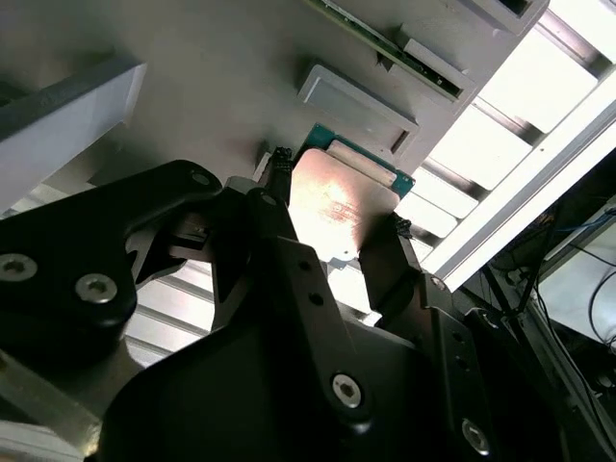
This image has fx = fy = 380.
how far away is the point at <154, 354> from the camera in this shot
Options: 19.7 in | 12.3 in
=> 12.3 in
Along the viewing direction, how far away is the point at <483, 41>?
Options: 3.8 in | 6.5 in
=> 6.5 in
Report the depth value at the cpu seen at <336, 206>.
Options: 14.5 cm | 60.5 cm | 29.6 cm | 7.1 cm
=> 14.5 cm
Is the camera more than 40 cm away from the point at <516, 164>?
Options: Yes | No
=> No
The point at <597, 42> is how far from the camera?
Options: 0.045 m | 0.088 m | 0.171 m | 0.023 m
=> 0.171 m
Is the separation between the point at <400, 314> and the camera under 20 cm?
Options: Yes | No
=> Yes
